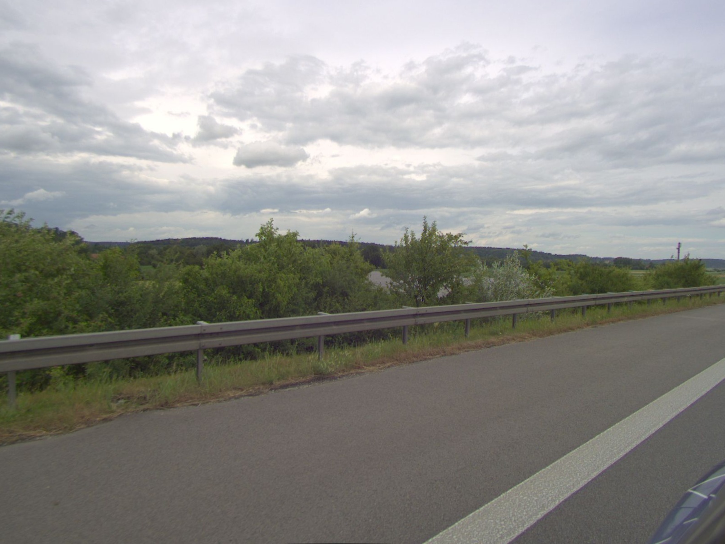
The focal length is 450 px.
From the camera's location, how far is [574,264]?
23761 mm

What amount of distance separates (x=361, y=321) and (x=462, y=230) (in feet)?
32.5

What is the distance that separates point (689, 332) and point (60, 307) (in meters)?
13.1

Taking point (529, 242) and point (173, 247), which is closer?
point (173, 247)

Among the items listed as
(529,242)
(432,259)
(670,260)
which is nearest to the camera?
(432,259)

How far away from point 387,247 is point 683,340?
27.7 ft

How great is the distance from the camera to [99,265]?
842 centimetres

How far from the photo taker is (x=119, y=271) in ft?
27.2

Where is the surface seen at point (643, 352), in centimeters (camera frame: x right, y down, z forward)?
(494, 136, 820)

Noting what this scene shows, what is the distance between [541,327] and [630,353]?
2337 mm

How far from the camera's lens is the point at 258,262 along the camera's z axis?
1047 centimetres

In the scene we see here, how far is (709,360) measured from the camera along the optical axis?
24.8ft

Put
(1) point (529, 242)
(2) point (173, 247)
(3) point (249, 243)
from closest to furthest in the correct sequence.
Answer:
(2) point (173, 247)
(3) point (249, 243)
(1) point (529, 242)

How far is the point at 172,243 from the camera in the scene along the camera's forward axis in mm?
9596

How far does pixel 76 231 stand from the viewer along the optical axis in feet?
28.6

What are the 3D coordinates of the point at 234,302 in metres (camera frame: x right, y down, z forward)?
(-2.59, 0.59, 8.99)

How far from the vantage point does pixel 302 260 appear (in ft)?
35.1

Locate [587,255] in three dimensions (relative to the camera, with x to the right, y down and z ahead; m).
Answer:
(11.20, -0.83, 22.98)

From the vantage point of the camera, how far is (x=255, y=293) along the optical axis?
9.37 metres

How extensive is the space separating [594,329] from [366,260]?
7178 mm

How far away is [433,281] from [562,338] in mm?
6352

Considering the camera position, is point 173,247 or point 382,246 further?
point 382,246

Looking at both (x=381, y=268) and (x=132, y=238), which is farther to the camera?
(x=381, y=268)
